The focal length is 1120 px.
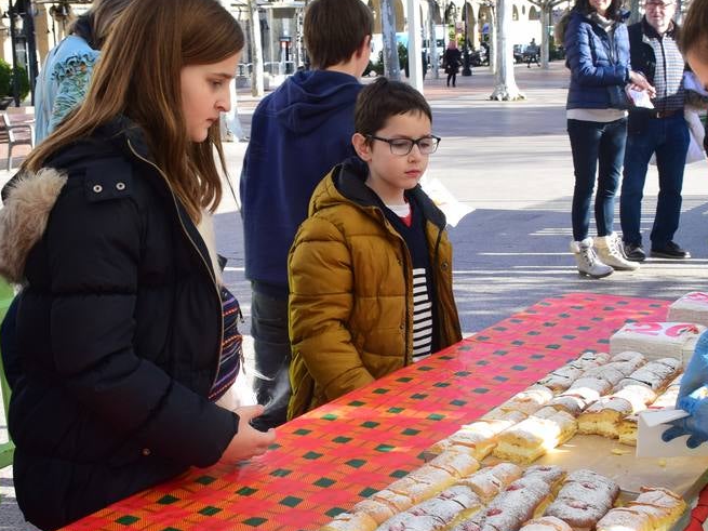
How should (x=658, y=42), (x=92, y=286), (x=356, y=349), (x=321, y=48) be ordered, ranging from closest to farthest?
(x=92, y=286) → (x=356, y=349) → (x=321, y=48) → (x=658, y=42)

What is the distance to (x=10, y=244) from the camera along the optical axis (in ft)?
6.92

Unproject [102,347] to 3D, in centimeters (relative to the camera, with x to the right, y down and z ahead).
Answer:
(-47, 15, 208)

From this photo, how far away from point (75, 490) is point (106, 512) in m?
0.15

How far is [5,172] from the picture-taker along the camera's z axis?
53.5 ft

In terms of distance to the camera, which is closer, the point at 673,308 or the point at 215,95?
the point at 215,95

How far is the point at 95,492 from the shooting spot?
2.23 m

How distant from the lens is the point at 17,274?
2148 millimetres

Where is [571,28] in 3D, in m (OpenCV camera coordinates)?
(1.47, -1.60, 7.64)

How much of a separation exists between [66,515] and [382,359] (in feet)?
4.00

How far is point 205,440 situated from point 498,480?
1.88ft

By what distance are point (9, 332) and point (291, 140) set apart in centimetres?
200

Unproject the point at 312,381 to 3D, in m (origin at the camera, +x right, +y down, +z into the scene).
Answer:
(-0.12, 0.34, 3.26)

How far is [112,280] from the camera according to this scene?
2.09 meters

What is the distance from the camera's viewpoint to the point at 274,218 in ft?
13.8

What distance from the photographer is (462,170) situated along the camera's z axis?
1418 cm

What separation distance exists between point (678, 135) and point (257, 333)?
15.6 feet

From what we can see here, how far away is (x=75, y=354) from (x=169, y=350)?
0.75 feet

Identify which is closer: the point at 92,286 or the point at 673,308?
the point at 92,286

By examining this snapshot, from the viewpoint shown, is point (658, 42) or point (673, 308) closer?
point (673, 308)

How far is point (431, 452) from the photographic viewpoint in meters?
2.41

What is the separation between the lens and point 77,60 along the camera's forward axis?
4.16 metres

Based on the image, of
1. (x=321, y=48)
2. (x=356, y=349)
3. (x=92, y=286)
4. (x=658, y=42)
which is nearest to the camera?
(x=92, y=286)
